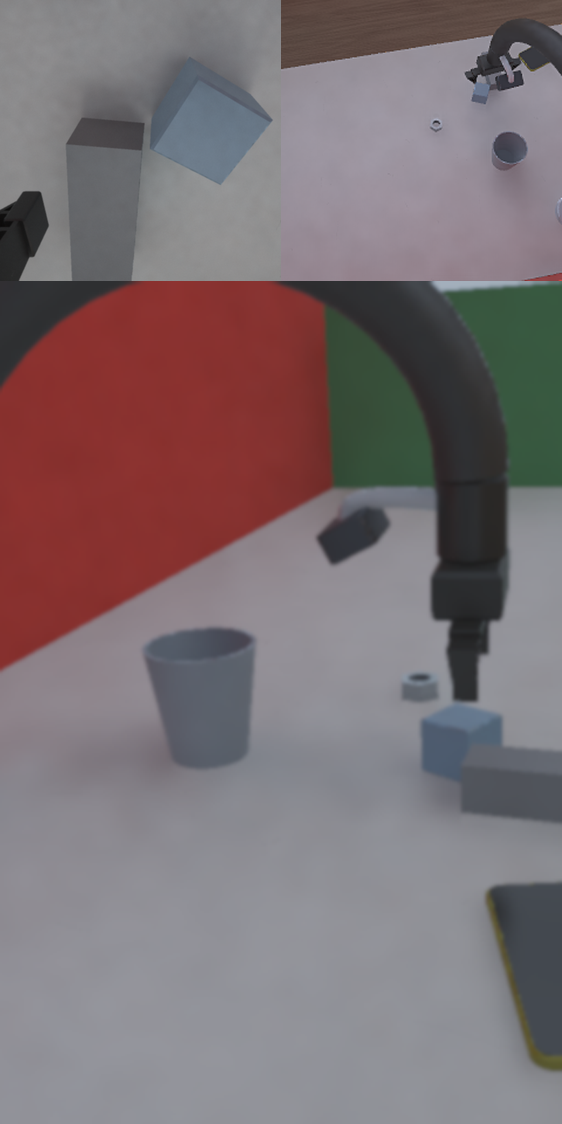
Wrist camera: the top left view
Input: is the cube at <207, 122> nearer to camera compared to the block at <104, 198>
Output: yes
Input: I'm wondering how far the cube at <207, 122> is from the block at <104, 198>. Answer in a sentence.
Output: It's about 72 millimeters.
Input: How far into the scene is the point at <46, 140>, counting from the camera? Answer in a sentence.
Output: Its depth is about 197 millimeters.
